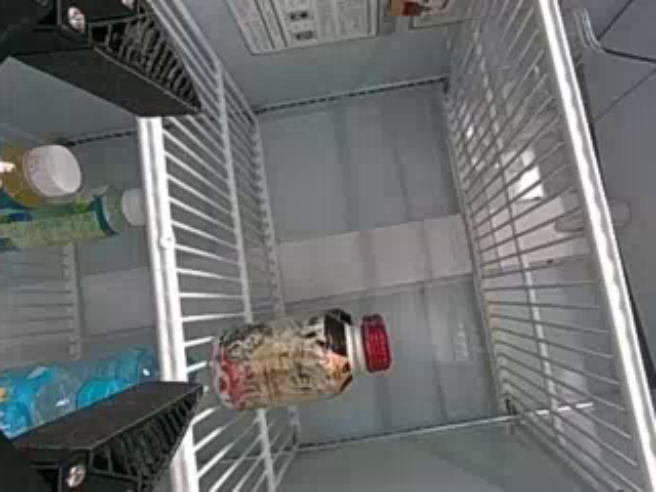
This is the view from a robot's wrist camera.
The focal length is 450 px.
The estimated depth of the point at x=525, y=421 from the camera is 0.527 m.
From the lens, the point at x=417, y=240 is about 0.613 m away.
Judging by eye, the point at x=167, y=214 is 0.308 m from the camera.
Of the point at x=46, y=435 and the point at x=404, y=298, the one with the larger depth is the point at x=404, y=298.
The image puts the point at x=355, y=87 at a depth of 0.606 m.
Seen from the camera, the point at x=121, y=185 lies at a depth of 0.652 m.
